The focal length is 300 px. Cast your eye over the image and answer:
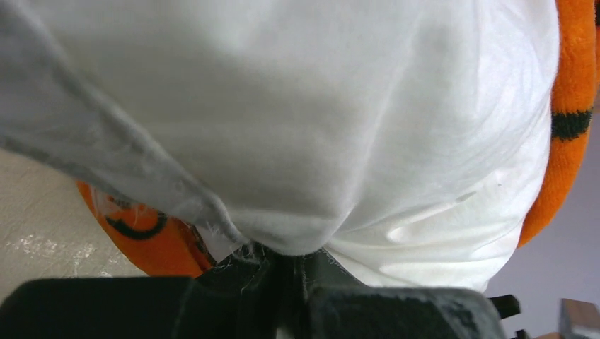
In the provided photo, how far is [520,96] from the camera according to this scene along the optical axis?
0.12m

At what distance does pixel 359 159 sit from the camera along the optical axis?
4.09 inches

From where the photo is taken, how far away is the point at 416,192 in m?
0.12

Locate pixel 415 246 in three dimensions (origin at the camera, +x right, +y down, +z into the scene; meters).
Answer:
(0.049, 0.032, 0.133)

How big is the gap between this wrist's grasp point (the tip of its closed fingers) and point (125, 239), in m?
0.11

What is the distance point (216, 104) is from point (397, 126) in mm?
62

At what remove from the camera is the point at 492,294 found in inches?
28.71

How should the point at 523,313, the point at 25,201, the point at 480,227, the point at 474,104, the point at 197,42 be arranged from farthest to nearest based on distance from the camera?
the point at 523,313
the point at 25,201
the point at 480,227
the point at 474,104
the point at 197,42

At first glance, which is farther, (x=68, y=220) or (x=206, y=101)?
(x=68, y=220)

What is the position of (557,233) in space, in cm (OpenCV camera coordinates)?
(58.1, 14.0, 69.2)

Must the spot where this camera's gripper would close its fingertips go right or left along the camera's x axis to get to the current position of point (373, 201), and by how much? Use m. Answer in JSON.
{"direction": "right", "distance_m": 0.034}

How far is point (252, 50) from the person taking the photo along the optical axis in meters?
0.09

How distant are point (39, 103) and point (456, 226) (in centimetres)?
15.9

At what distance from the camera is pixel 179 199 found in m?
0.10

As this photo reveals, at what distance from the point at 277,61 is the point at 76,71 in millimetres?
57

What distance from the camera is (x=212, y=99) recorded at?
90 mm

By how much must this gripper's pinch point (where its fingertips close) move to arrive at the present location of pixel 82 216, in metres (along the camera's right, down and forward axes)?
(-0.164, 0.009, 0.084)

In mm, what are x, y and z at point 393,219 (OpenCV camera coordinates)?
(37, 19, 125)

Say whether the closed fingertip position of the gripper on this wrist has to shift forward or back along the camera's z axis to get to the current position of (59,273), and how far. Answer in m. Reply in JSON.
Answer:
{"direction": "forward", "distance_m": 0.081}

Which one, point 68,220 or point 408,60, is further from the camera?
point 68,220

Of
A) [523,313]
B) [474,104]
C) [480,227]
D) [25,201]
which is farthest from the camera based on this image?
[523,313]

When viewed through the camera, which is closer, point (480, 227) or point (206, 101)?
point (206, 101)

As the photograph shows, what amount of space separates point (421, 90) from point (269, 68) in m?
0.05

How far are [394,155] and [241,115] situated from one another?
0.06m

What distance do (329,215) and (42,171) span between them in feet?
0.72

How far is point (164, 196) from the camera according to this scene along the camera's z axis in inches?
3.84

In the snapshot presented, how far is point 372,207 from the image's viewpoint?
116mm
